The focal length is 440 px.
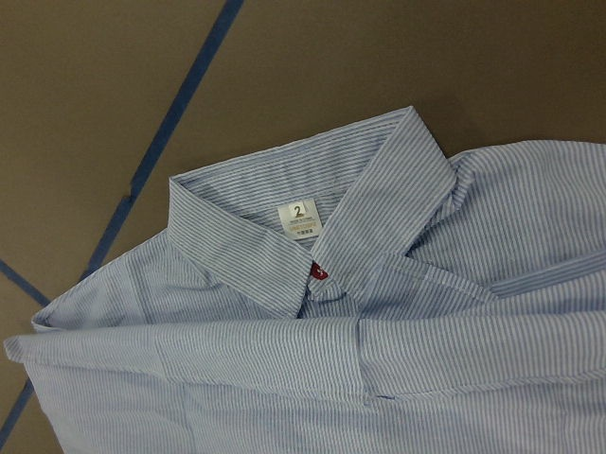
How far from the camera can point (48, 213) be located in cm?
33.1

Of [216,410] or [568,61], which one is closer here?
[568,61]

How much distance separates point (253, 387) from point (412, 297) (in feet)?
0.412

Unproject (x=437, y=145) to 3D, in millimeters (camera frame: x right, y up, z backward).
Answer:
(76, 46, -248)

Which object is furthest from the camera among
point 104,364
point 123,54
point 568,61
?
point 104,364

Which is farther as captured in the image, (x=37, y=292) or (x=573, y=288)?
(x=37, y=292)

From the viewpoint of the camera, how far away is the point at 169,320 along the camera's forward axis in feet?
1.050

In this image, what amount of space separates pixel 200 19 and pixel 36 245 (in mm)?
216

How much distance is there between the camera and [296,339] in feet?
0.932

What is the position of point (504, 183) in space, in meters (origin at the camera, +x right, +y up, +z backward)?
(0.111, 0.024, -0.244)

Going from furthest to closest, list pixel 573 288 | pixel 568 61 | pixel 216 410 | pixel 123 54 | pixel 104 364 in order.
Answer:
pixel 104 364 > pixel 216 410 > pixel 123 54 > pixel 573 288 > pixel 568 61

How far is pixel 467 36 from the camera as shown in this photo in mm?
234

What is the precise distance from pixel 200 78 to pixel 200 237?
0.341 feet

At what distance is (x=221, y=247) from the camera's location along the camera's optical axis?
0.295 meters

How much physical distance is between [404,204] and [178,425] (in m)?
0.249

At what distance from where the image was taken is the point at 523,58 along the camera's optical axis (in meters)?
0.228

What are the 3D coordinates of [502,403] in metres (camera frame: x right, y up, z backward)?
(0.121, -0.109, -0.267)

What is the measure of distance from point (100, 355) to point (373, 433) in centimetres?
21.9

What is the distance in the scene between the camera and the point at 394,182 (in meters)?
0.257

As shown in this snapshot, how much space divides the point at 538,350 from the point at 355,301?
0.108 m

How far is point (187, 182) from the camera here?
0.295 meters

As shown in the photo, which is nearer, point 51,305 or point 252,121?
point 252,121

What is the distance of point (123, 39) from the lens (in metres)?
0.288
